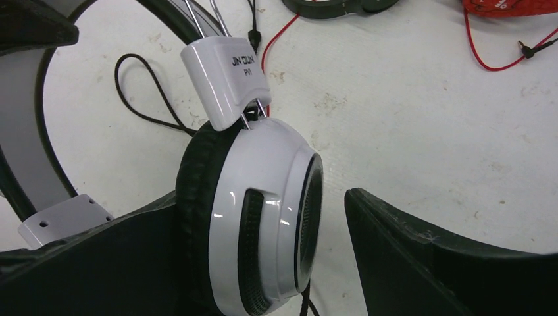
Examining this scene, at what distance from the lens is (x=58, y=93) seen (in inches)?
14.72

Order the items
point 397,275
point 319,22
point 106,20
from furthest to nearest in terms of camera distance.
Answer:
point 106,20 → point 319,22 → point 397,275

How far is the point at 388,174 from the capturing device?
0.30 metres

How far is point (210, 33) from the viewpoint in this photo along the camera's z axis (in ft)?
0.38

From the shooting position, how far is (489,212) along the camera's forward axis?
285mm

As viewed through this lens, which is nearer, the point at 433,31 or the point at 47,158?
the point at 47,158

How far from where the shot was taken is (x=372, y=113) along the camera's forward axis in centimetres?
31.9

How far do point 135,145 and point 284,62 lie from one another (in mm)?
207

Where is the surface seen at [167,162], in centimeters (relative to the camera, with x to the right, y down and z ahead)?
(-12.9, 0.6, 33.7)

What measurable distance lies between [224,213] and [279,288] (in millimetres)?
34

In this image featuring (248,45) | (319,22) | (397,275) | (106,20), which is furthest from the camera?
(106,20)

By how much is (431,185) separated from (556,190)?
0.12 m

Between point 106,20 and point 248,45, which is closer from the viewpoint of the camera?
point 248,45

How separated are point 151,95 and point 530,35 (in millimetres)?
445

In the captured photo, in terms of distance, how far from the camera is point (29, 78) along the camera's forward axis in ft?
0.54

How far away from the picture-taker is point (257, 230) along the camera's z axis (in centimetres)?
9.4

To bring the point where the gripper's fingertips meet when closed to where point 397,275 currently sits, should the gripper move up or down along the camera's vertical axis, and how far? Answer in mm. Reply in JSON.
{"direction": "down", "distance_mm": 18}

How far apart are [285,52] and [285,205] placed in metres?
0.29

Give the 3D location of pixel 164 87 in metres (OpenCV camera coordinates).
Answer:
(-0.140, -0.088, 0.356)

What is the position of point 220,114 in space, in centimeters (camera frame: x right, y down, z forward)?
(-2.0, -1.5, 10.1)

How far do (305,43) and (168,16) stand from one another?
0.858ft

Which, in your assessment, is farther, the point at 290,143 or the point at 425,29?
the point at 425,29

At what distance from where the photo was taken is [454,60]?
0.32m

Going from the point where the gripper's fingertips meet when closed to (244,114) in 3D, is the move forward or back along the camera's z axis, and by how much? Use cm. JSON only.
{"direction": "back", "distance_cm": 3.9}

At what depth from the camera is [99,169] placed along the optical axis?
13.62 inches

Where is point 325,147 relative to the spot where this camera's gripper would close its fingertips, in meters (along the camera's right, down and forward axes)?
(0.057, -0.030, 0.169)

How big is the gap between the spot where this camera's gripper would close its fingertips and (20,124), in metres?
0.15
